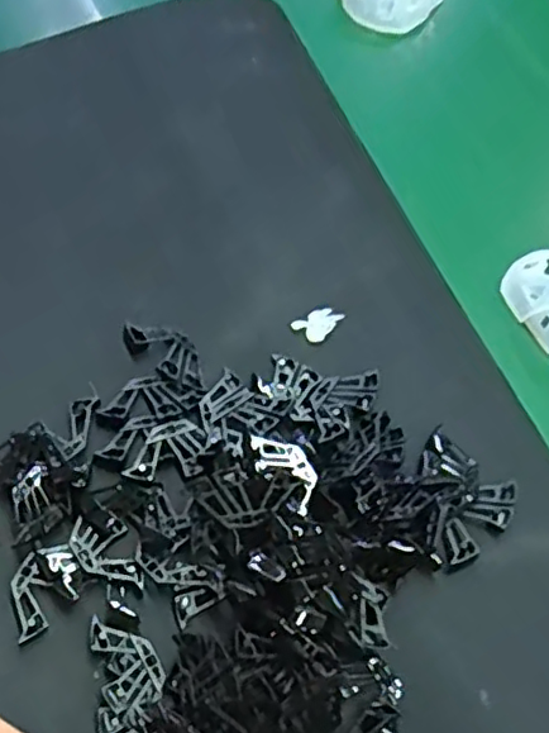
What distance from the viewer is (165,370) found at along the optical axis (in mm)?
359

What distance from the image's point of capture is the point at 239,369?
0.365 m

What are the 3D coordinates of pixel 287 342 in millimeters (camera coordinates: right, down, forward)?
(6, -11, 375)

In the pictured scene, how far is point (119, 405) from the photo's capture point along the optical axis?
34.9 centimetres

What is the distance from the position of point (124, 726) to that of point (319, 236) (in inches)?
10.42

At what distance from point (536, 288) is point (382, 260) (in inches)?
3.06

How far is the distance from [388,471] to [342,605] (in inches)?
2.66

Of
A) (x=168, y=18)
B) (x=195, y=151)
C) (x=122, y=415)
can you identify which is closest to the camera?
(x=122, y=415)

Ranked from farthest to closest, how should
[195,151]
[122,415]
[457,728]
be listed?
[195,151], [122,415], [457,728]

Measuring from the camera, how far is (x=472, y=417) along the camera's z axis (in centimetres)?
35.8

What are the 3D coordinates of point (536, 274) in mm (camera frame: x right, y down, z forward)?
(132, -45, 405)

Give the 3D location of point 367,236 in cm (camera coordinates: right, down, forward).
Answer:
(4.8, -6.8, 41.6)

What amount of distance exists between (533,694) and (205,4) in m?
0.433

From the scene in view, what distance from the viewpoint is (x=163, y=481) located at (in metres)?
0.337

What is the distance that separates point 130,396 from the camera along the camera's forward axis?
353 mm

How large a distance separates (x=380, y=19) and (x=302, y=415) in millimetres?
292

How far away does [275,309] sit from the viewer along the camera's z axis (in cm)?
38.6

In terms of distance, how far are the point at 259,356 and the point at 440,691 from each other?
172 millimetres

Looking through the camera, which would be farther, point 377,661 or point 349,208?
point 349,208

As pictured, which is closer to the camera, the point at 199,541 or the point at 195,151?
the point at 199,541

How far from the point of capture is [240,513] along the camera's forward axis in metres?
0.312

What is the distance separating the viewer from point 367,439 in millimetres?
344
